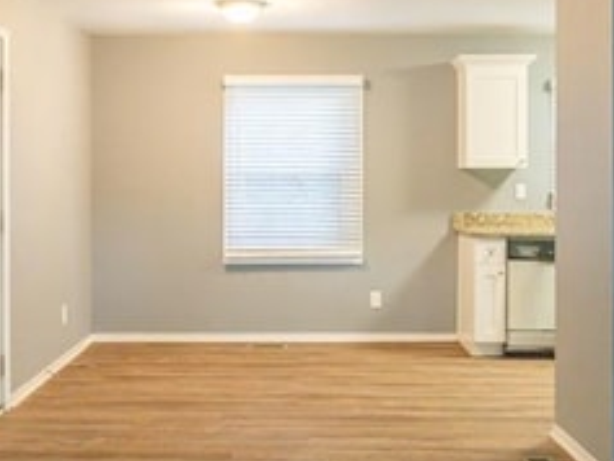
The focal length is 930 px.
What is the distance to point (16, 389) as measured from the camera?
18.2ft

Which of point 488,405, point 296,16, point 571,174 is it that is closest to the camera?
point 571,174

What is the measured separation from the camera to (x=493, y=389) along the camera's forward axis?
5900 millimetres

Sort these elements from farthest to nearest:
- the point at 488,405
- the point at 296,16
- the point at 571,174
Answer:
the point at 296,16, the point at 488,405, the point at 571,174

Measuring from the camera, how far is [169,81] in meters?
7.55

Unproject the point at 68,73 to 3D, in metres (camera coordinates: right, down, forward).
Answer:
(-1.76, -1.16, 6.79)

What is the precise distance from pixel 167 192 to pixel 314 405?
277cm

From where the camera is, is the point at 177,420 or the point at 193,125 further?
the point at 193,125

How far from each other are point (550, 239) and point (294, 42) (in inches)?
101

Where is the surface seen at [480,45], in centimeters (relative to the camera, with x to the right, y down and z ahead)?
(141, -151, 754)

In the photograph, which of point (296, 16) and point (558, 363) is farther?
point (296, 16)

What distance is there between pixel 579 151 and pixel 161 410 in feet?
8.86

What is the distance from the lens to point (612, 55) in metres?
3.93

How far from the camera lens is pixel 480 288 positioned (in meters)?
7.00

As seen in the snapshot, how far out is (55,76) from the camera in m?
6.43

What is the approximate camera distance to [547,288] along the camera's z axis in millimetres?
6939

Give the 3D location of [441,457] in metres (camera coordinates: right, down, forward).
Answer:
(0.63, 1.07, 4.44)

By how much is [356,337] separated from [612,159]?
4001mm

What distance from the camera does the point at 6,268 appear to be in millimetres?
5329

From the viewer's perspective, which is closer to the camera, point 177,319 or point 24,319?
point 24,319

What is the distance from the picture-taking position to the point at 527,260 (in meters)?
6.92

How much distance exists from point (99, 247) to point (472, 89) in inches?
128

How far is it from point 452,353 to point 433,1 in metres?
2.66
